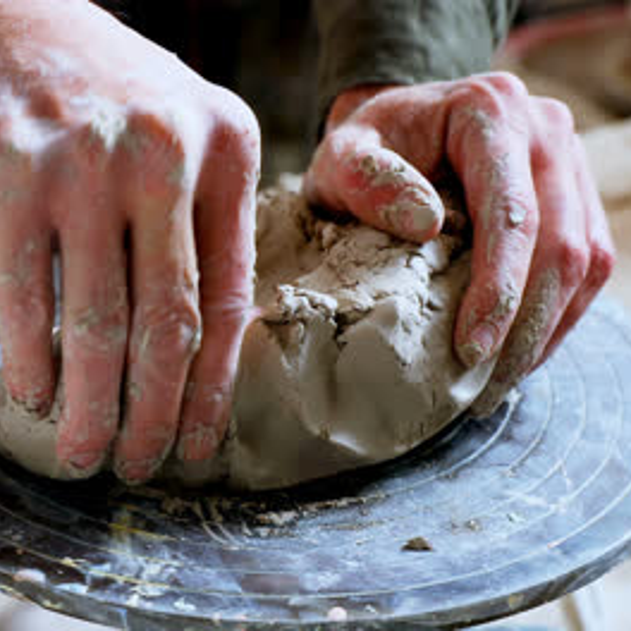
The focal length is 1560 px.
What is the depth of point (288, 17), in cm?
65.7
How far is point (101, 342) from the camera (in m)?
0.38
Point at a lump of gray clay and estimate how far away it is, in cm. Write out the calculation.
Position in the image: (314, 357)
Endpoints: (27, 467), (467, 280)
Size in pixels = √((467 - 27)² + (467 - 280)²) = 478 px
Physical size ≈ 12.7 cm
Distance from the camera = focal length · physical size / size in pixels = 1560 · 12.7 / 478 = 41.4 cm
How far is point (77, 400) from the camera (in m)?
0.39
